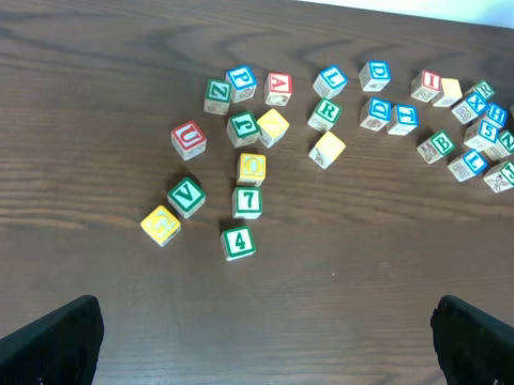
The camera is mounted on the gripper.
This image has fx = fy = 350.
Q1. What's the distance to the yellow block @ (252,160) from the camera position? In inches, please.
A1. 16.0in

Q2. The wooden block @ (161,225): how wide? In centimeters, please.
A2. 3.4cm

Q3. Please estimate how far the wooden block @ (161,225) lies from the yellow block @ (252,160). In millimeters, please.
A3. 125mm

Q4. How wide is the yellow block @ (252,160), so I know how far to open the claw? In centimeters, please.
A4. 3.1cm

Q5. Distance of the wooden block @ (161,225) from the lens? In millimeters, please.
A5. 363mm

